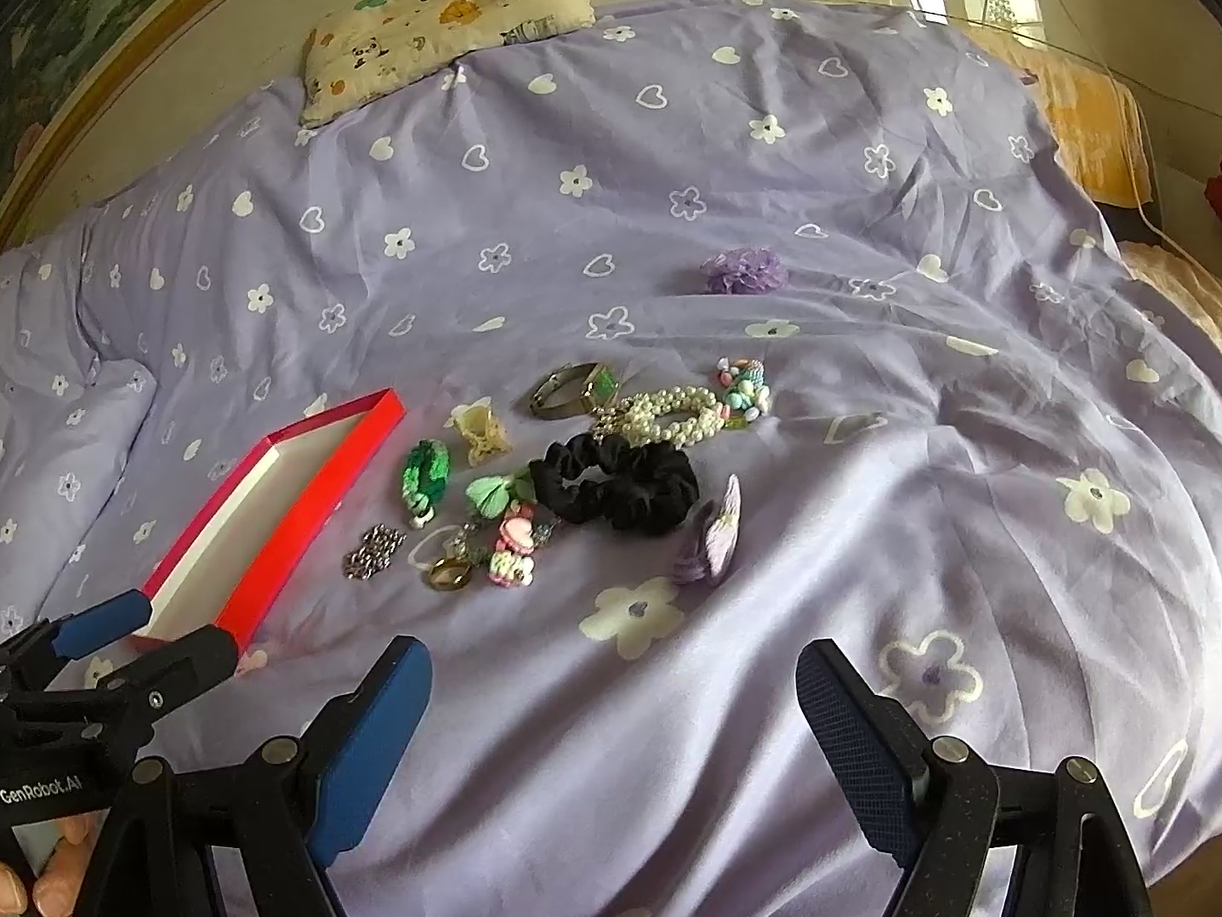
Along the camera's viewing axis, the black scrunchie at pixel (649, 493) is 10 in out.
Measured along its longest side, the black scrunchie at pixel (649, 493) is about 3 in.
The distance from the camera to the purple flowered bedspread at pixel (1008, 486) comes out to 8 in.
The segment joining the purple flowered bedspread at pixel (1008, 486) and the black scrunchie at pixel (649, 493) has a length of 7 in.
